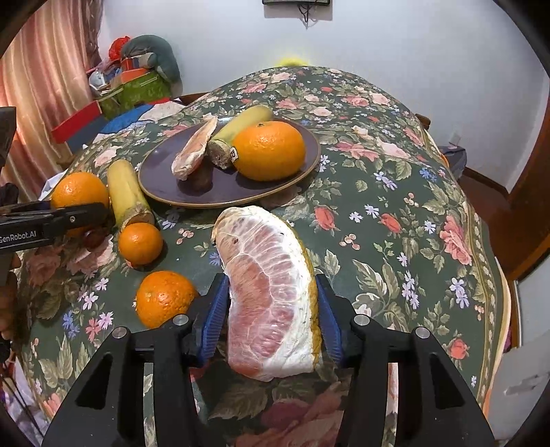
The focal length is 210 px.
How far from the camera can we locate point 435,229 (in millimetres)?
163

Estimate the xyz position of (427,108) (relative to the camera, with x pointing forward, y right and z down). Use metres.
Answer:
(0.967, 1.076, -0.812)

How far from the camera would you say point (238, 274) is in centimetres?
11.3

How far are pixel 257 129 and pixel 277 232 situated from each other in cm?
9.1

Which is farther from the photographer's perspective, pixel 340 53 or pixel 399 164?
pixel 340 53

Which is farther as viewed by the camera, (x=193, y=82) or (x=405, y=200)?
(x=193, y=82)

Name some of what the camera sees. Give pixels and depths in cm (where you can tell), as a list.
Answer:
- dark purple plate [193,193]: 17.8 cm
- dark reddish fruit [95,237]: 14.5 cm
- floral tablecloth [395,213]: 16.9 cm
- big pomelo wedge [272,292]: 10.2 cm
- pink curtain [45,86]
- stickered orange [270,150]: 15.1 cm

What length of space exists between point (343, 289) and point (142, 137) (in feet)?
1.128

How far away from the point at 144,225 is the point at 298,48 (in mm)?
1420

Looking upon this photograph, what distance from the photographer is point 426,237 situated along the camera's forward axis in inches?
6.37

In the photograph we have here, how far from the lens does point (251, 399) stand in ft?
0.261

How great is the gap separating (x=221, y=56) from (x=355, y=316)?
163.5cm

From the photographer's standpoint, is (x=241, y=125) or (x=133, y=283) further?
(x=241, y=125)

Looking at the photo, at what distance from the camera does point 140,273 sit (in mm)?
131

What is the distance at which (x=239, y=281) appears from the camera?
0.111 meters

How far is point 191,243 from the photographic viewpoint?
147 millimetres

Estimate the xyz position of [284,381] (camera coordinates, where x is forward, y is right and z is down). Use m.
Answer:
(0.086, 0.008, 0.077)

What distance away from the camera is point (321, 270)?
0.129 meters
